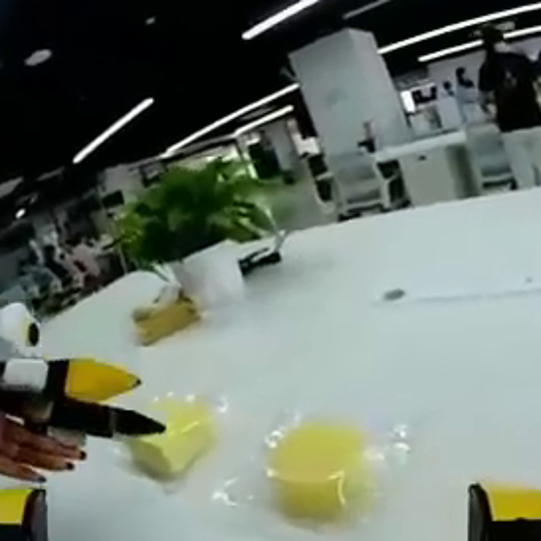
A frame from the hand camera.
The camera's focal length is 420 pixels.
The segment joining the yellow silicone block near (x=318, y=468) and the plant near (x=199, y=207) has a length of 678 mm.
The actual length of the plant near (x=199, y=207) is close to 338 mm.
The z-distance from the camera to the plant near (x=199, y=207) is 859 mm.
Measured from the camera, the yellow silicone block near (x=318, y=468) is 291 mm away.
